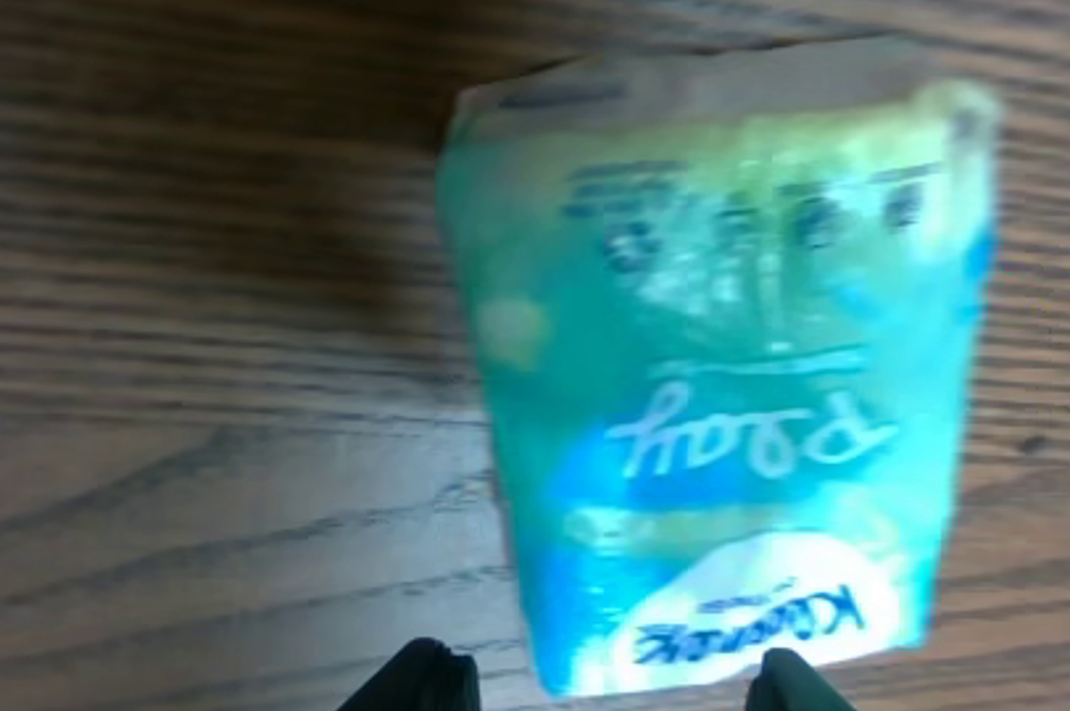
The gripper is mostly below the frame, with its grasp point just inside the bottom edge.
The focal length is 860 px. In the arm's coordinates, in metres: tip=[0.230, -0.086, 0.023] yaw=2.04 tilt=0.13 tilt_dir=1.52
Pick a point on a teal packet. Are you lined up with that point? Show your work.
Teal packet: pixel (718, 211)
Where the gripper would land: (591, 639)
Error right in the picture ≈ 0.012 m
Error up in the picture ≈ 0.052 m
Picture right, in the arm's axes = (cos(yaw), sin(yaw)) = (cos(2.04), sin(2.04)) = (-0.452, 0.892)
Picture up, in the arm's axes = (-sin(yaw), cos(yaw)) = (-0.892, -0.452)
Move = error right × picture right + error up × picture up = 0.012 × (-0.452, 0.892) + 0.052 × (-0.892, -0.452) = (-0.052, -0.013) m
Target = tip + move = (0.230, -0.086) + (-0.052, -0.013) = (0.178, -0.099) m
Length of the move = √((-0.052)² + (-0.013)²) = 0.054 m
Lined up (within 0.02 m)? 0.054 ≥ 0.02, so no
